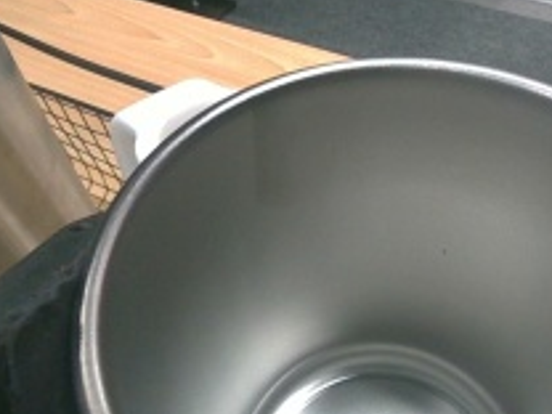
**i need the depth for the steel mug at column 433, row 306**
The distance between the lens and the steel mug at column 433, row 306 is 10.7 cm.

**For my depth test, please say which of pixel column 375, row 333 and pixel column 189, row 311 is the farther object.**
Comparing how far pixel column 375, row 333 and pixel column 189, row 311 are from the camera, the farther is pixel column 375, row 333.

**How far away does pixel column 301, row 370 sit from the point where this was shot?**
The distance from the camera to pixel column 301, row 370 is 11.3 cm.

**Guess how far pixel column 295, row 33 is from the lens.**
The depth at pixel column 295, row 33 is 155.4 cm.

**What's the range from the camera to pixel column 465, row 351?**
Measured from the camera, pixel column 465, row 351 is 10.8 cm away.

